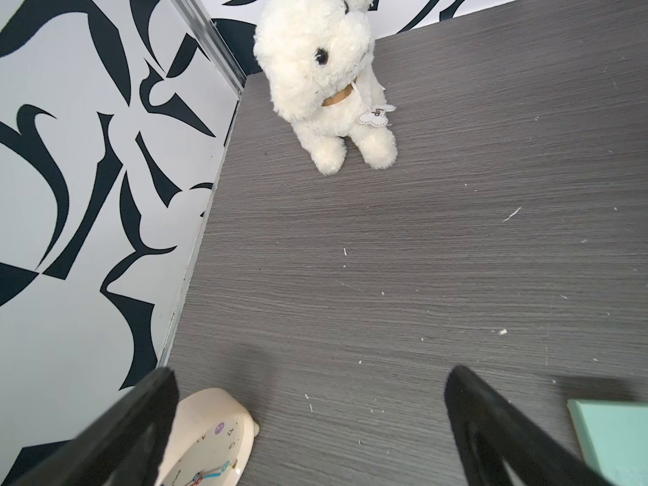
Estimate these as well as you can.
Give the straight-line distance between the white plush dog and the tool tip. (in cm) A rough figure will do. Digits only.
26
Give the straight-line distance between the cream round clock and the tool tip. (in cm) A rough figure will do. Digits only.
22
